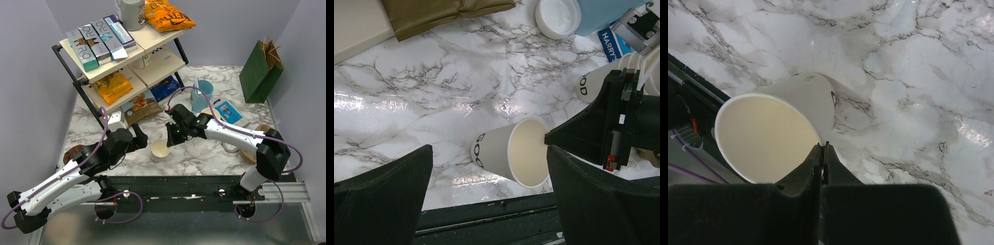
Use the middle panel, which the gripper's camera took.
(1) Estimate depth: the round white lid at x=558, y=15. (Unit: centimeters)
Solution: 40.3
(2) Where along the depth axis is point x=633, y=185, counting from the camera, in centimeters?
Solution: 7.5
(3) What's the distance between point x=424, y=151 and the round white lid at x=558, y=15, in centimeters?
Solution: 40.0
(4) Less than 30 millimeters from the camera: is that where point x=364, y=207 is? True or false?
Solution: false
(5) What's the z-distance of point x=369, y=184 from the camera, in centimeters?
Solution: 7.7
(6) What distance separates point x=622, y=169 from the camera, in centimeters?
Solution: 50.7
